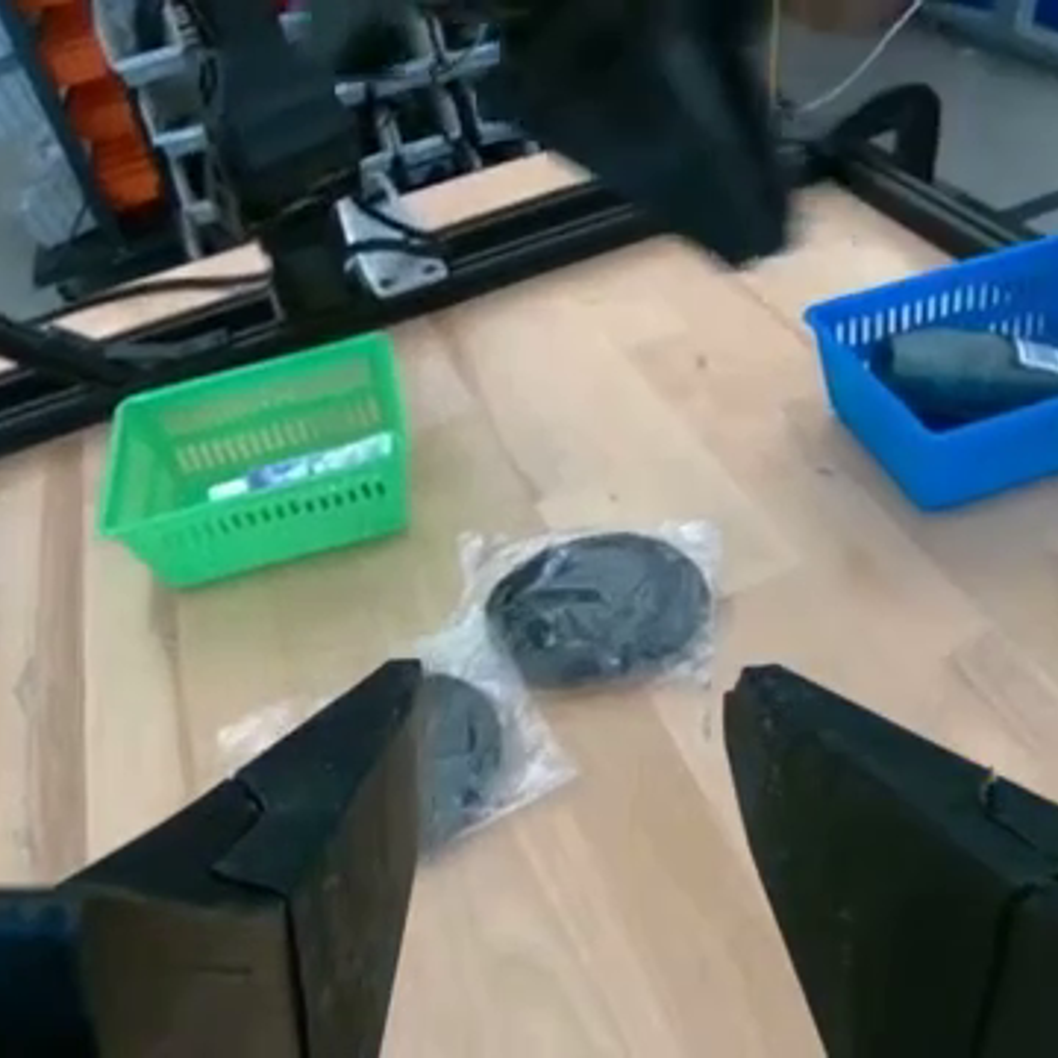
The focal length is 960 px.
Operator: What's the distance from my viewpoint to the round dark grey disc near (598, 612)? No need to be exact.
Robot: From where the picture was taken, the round dark grey disc near (598, 612) is about 41 centimeters away.
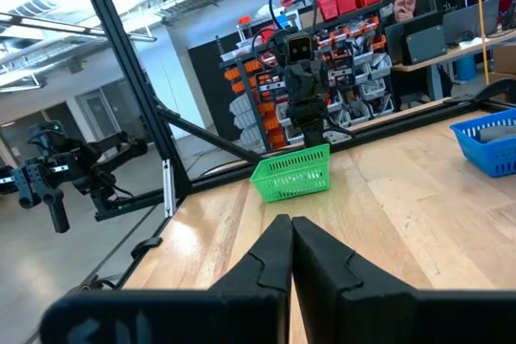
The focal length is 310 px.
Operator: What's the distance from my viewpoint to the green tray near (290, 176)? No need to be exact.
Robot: From where the picture was taken, the green tray near (290, 176) is about 56 centimeters away.
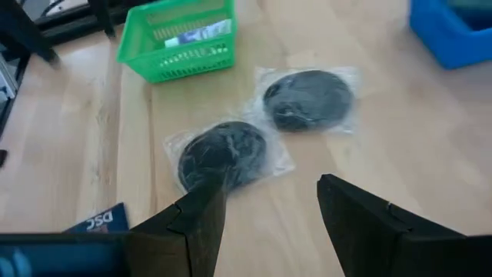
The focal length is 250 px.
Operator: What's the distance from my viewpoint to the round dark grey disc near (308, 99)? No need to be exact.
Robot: From where the picture was taken, the round dark grey disc near (308, 99) is about 27 centimeters away.
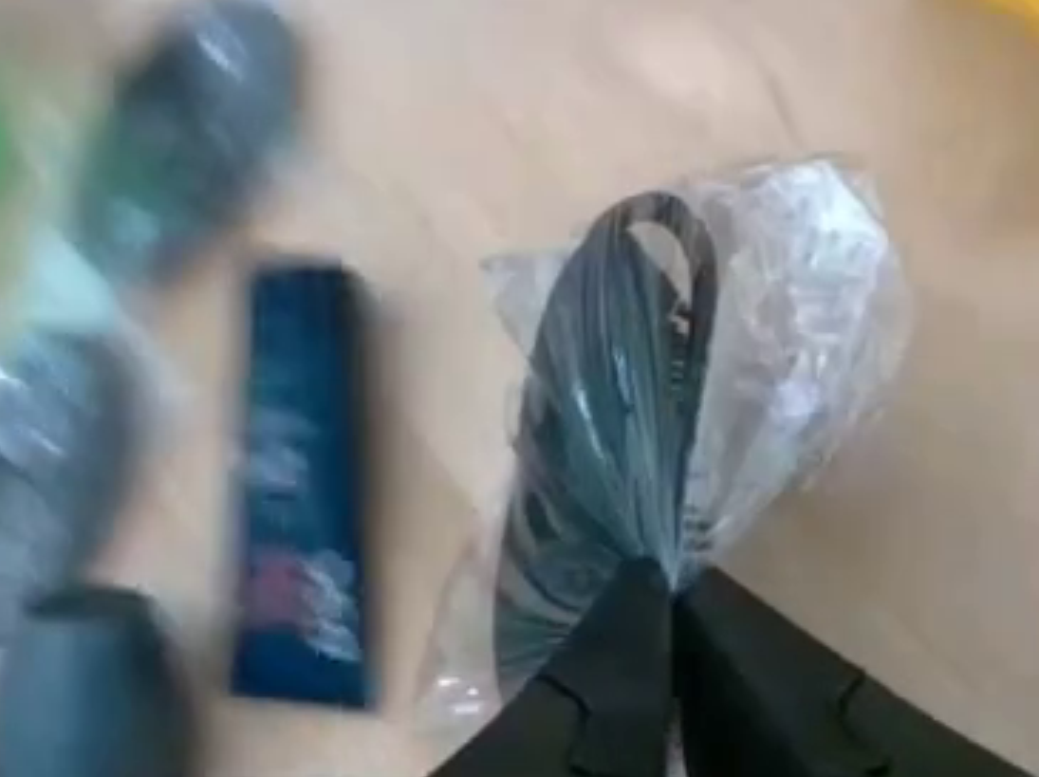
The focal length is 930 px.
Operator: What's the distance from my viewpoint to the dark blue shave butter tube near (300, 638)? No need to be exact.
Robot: From where the picture was taken, the dark blue shave butter tube near (300, 638) is about 21 centimeters away.
